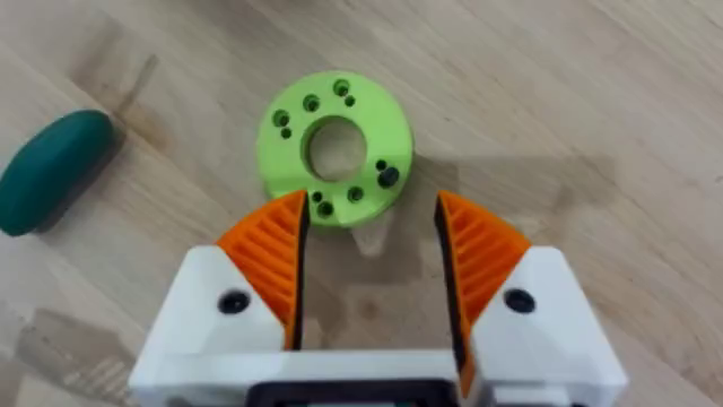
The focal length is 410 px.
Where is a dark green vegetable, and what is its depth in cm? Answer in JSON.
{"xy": [51, 170], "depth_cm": 22.8}
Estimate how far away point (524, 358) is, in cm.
11.8
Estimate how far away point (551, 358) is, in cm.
11.9
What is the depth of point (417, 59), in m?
0.249
